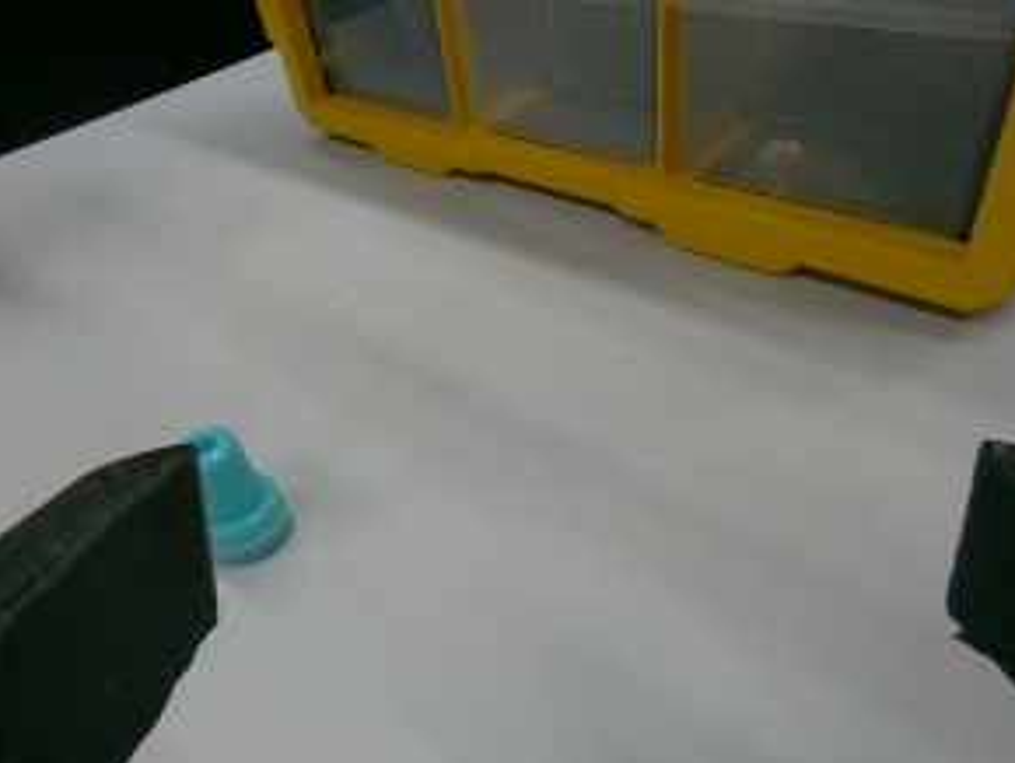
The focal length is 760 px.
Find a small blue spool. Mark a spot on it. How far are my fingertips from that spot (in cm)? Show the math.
Where the fingertips would meet: pixel (569, 478), depth ~ 11.2 cm
Small blue spool: pixel (250, 523), depth ~ 21.3 cm
Ahead = object depth - fingertip depth = 21.3 - 11.2 = 10.1 cm
Right of the fingertips ~ -8.1 cm
Down from the fingertips ~ 2.0 cm
Straight-line distance = sqrt(ahead**2 + right**2 + down**2) = sqrt(10.1**2 + (-8.1)**2 + 2.0**2) = 13.1 cm
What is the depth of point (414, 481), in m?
0.234
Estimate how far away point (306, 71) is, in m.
0.435
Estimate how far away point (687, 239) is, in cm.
30.6
